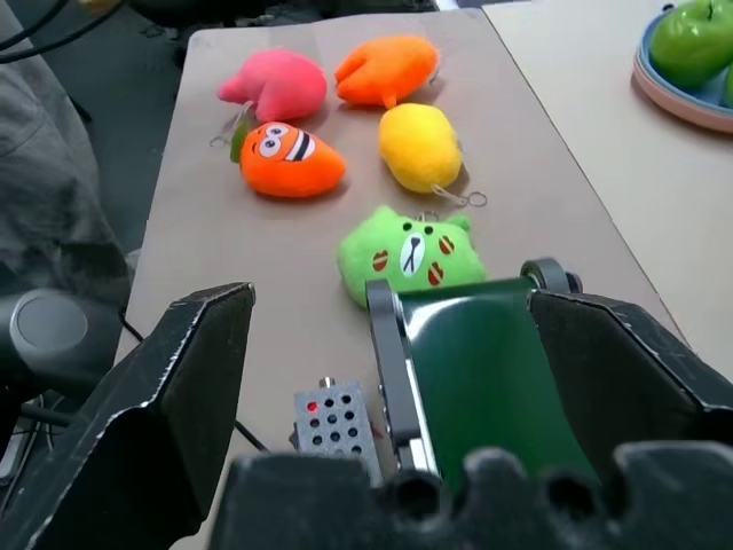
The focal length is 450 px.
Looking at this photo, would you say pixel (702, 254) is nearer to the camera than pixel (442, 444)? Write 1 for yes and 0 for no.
0
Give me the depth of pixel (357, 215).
38.6 centimetres
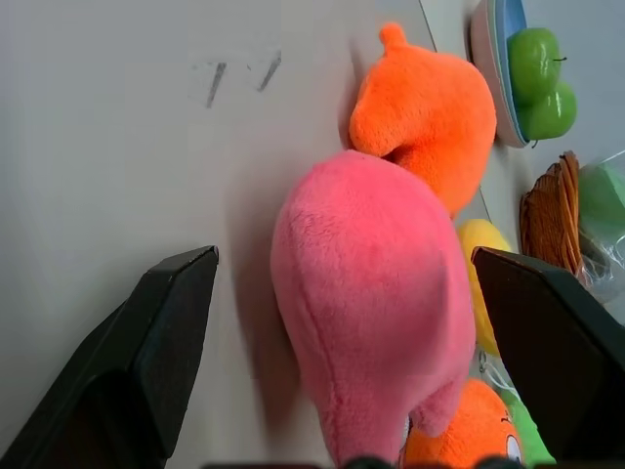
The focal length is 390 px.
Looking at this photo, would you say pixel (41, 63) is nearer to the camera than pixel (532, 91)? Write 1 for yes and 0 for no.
1
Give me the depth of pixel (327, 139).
16.2 centimetres
